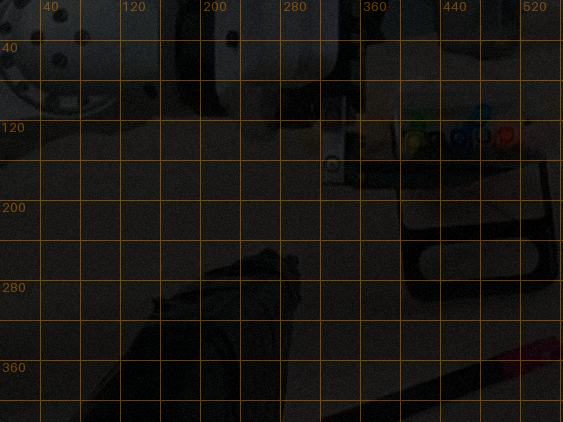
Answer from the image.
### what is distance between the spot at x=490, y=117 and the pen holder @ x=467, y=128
0.5 inches

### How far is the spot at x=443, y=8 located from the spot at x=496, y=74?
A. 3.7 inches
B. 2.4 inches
A

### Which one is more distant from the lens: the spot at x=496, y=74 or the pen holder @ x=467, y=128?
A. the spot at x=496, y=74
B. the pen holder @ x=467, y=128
A

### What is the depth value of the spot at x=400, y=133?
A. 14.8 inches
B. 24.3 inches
A

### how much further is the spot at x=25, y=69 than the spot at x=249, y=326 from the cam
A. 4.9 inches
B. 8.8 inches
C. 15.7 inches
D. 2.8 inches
B

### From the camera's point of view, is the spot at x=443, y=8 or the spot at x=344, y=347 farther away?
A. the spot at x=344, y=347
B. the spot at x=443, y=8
B

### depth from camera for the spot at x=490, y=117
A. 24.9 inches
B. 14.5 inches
B

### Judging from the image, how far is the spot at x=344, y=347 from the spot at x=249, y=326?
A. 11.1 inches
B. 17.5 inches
A

